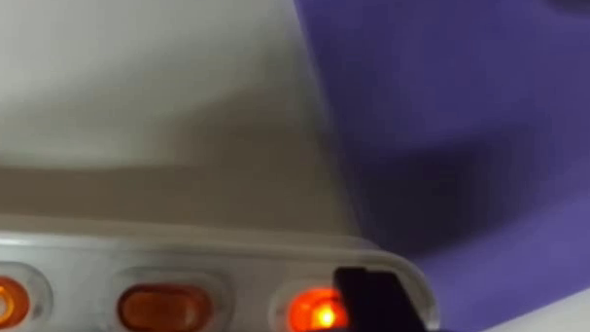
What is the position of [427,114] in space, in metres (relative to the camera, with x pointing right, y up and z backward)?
(0.038, 0.014, -0.212)

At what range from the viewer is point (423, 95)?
21.1 cm

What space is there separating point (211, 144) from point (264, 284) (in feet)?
0.159

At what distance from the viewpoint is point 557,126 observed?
224mm

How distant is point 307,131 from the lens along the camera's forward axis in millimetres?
203

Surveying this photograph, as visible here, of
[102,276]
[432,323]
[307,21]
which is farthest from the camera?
[307,21]

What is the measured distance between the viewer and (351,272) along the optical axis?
164 millimetres

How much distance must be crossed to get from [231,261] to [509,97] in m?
0.105

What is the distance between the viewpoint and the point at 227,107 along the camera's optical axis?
19.6cm

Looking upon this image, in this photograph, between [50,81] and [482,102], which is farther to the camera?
[482,102]

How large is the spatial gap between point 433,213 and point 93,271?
106 millimetres

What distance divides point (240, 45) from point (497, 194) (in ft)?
0.292

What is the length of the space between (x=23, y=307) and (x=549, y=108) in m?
0.160

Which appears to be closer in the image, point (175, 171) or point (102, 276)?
point (102, 276)

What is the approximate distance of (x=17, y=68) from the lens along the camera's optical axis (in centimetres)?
18.0

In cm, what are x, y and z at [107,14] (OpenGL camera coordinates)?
(-4.9, 3.9, -18.6)

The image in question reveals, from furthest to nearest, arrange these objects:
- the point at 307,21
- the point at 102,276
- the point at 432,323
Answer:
the point at 307,21 > the point at 432,323 > the point at 102,276

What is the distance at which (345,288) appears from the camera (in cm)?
15.7

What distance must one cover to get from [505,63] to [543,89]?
0.015 meters

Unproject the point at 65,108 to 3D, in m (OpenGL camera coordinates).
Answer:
(-0.060, 0.015, -0.184)

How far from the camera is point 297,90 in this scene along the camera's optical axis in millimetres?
201

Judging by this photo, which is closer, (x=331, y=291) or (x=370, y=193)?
(x=331, y=291)

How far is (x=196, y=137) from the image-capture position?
0.637ft
